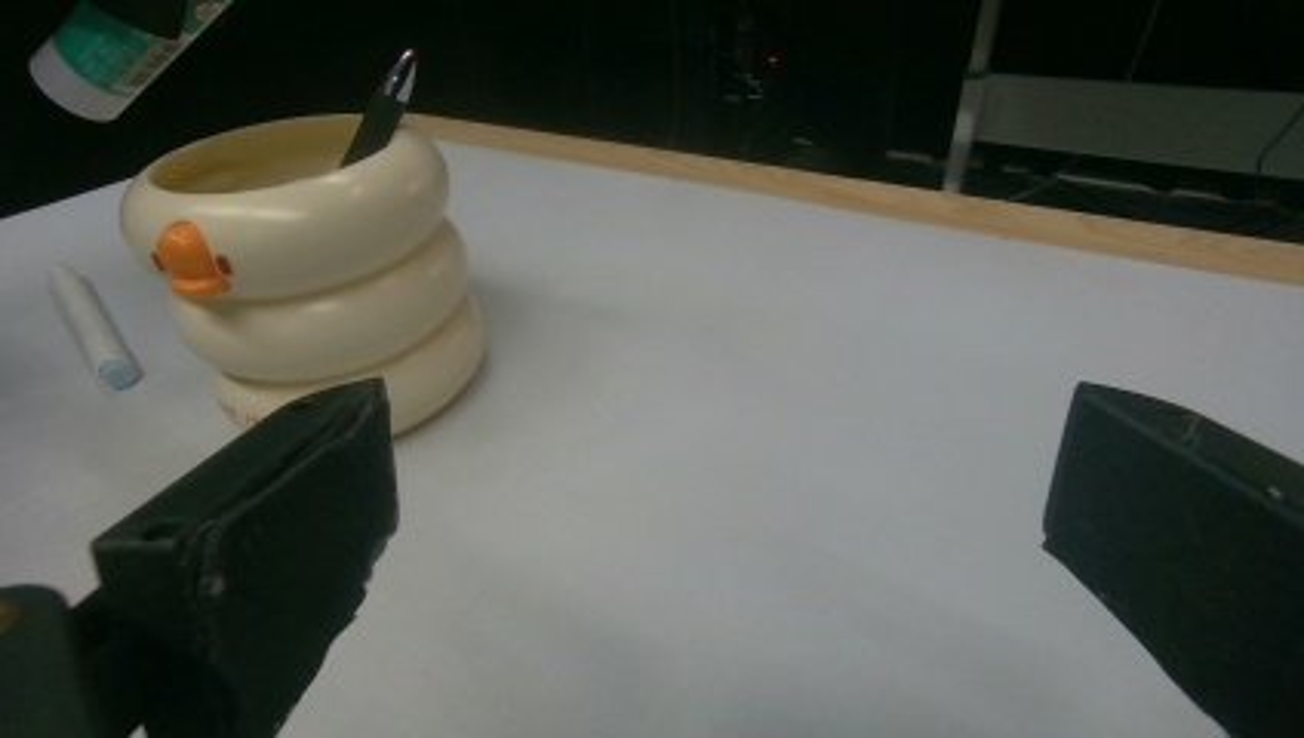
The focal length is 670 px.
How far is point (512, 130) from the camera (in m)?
0.583
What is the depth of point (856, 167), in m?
1.791
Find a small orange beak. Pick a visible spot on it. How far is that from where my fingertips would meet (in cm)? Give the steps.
Where the fingertips would meet: pixel (703, 407), depth ≈ 11.2 cm
Small orange beak: pixel (192, 253), depth ≈ 18.6 cm
Ahead = object depth - fingertip depth = 18.6 - 11.2 = 7.4 cm
Right of the fingertips ≈ -13.7 cm
Down from the fingertips ≈ -3.9 cm
Distance = √(ahead² + right² + down²) = √(7.4² + (-13.7)² + (-3.9)²) = 16.1 cm
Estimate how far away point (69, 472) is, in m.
0.248
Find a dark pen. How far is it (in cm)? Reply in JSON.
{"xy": [379, 106], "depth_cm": 20.8}
